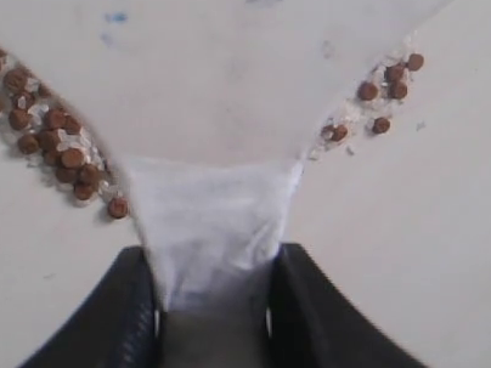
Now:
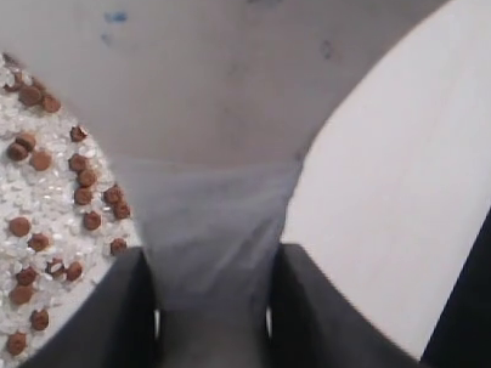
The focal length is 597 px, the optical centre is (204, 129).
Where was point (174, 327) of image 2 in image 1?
moved
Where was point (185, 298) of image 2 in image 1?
moved
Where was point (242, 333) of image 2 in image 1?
moved
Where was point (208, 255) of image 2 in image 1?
moved
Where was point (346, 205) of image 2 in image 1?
out of view
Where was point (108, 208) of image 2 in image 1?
[386, 84]
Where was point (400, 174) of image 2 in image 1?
out of view
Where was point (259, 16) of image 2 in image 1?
moved
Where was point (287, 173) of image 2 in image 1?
moved
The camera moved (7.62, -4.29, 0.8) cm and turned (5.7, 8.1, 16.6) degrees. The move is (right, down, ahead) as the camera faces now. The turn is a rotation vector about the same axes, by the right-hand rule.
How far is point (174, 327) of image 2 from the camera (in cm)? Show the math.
Match in image 1: it moved, so can't triangulate
Estimated depth ~ 10.9 cm
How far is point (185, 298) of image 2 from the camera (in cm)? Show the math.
Match in image 1: it moved, so can't triangulate
Estimated depth ~ 10.7 cm
